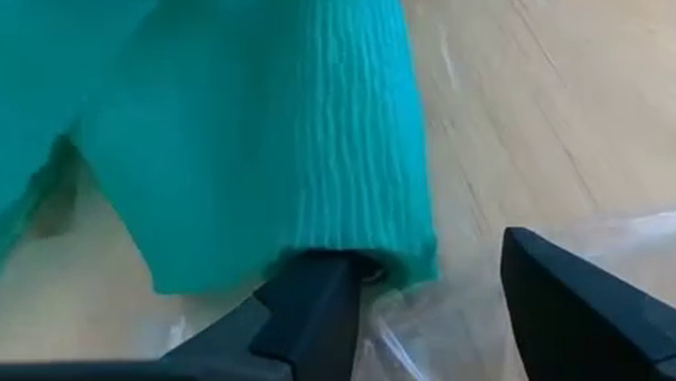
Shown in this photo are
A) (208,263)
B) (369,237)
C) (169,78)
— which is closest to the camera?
(369,237)

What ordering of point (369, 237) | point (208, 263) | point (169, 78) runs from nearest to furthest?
point (369, 237) < point (208, 263) < point (169, 78)

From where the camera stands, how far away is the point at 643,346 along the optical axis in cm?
6.0

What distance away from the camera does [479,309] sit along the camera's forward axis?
11.1 centimetres

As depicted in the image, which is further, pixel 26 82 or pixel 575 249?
pixel 26 82

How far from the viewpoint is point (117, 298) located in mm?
129

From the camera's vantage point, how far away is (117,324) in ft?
0.412

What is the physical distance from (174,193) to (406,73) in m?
0.060

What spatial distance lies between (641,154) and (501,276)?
4.6 cm

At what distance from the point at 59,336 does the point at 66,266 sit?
0.055 ft

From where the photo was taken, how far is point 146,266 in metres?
0.130

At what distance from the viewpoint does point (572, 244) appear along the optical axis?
0.114m

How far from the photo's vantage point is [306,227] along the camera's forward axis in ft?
0.324

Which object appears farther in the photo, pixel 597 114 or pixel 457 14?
pixel 457 14

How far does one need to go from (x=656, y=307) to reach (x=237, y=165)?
0.292 feet

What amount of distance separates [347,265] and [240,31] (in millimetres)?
83

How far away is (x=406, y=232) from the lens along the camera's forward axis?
100 mm

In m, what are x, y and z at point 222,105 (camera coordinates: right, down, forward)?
(-0.028, -0.021, 0.137)

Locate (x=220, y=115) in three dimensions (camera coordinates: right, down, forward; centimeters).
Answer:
(-2.8, -1.8, 13.6)

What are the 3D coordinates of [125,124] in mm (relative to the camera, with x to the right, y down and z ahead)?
(-53, -17, 141)

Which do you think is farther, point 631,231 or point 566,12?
point 566,12

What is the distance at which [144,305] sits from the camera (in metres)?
0.126
